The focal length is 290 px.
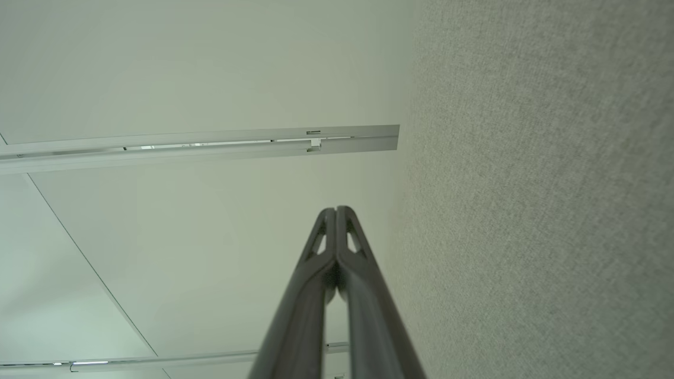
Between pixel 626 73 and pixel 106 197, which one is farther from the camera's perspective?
pixel 106 197

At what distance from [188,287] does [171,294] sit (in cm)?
6.3

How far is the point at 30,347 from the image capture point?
37.18 inches

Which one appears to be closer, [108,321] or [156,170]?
[156,170]

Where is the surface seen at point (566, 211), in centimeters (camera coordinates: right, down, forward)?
(11.3, 1.1, 14.7)

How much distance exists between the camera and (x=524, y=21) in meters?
0.17

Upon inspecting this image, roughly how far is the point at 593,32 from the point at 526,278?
13.1cm

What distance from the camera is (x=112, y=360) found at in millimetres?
1042

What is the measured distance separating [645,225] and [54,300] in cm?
127.9

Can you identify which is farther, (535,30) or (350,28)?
(350,28)

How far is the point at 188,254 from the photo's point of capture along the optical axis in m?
0.84

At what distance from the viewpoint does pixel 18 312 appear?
85.3 centimetres

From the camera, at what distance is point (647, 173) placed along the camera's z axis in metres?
0.11

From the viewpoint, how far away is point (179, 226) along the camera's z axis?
0.79 meters

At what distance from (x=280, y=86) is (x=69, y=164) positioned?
0.53 meters

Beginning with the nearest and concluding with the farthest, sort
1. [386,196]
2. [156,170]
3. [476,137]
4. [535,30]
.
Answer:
[535,30] → [476,137] → [156,170] → [386,196]

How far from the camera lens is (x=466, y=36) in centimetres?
22.6

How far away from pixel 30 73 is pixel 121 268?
54.1 centimetres

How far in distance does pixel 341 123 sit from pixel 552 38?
1.921 ft

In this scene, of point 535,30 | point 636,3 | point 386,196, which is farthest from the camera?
point 386,196

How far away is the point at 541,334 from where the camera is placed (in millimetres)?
167

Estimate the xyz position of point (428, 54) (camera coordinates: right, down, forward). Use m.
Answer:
(0.092, -0.137, 0.300)

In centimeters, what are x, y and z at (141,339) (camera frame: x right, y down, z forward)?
(-70.2, 54.1, 100.4)
